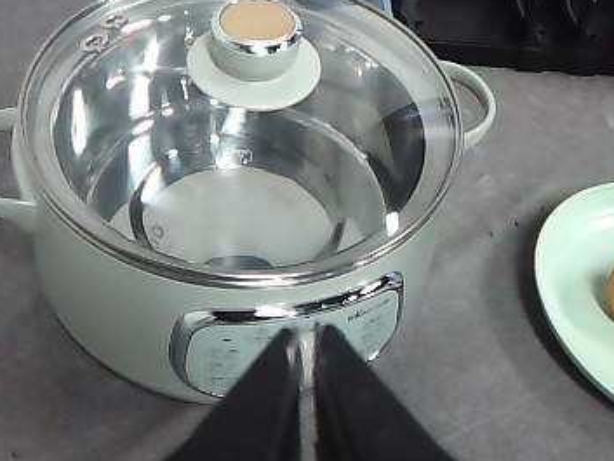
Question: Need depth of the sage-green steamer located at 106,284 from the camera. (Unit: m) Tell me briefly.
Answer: Looks like 0.39 meters.

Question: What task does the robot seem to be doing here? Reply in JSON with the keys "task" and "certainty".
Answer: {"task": "probably working with the covered cooker, perhaps to lift its lid or put food in it", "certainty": "low"}

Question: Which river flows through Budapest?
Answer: The Danube

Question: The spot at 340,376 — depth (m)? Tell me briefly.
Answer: The depth is 0.11 meters.

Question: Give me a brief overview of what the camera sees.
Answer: A pale green electric cooker with a clear lid sits on a grey surface, with the dark gripper in front of it. Part of a light green plate holding something shows at the right edge, and a black object is at the top right.

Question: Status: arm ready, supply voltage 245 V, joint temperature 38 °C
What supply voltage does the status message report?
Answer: The reported supply voltage is 245 V.

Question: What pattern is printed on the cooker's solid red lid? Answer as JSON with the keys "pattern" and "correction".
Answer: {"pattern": null, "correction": "The lid isn't solid red; it is clear, with a pale green and silver knob that has a tan top."}

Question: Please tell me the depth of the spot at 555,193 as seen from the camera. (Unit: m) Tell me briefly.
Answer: Close to 0.61 meters.

